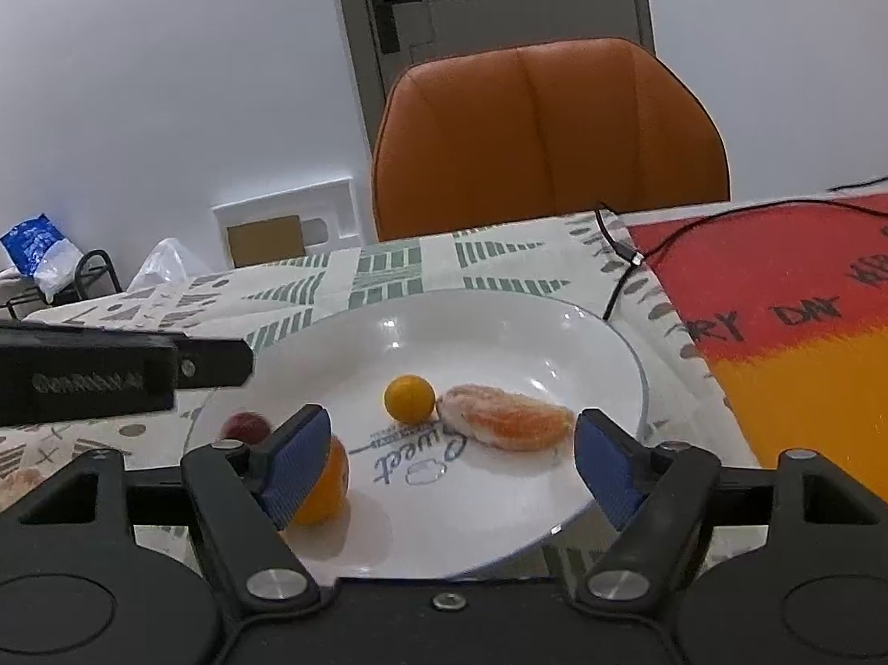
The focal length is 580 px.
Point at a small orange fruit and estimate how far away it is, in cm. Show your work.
Location: (408, 398)
Edges: (383, 399), (435, 399)
Size in pixels = 435 - 383 = 52 px
Physical size ~ 2.5 cm
Depth = focal length * physical size / size in pixels = 580 * 2.5 / 52 = 27.9 cm
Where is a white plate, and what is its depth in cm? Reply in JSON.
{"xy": [439, 504], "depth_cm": 23.1}
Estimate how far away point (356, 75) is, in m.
1.609
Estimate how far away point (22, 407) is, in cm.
10.1
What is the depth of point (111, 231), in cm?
176.5
